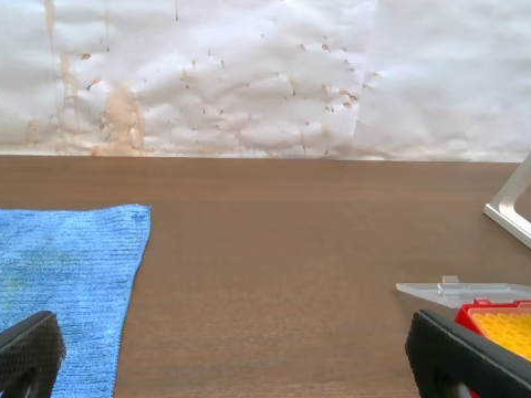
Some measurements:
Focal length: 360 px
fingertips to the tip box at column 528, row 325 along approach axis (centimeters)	12.3
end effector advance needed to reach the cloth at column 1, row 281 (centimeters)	18.4
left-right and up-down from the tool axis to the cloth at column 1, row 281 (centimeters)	22.7 left; 14.7 down
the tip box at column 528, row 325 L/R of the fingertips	right
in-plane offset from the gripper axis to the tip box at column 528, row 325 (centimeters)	20.0 right; 11.2 down
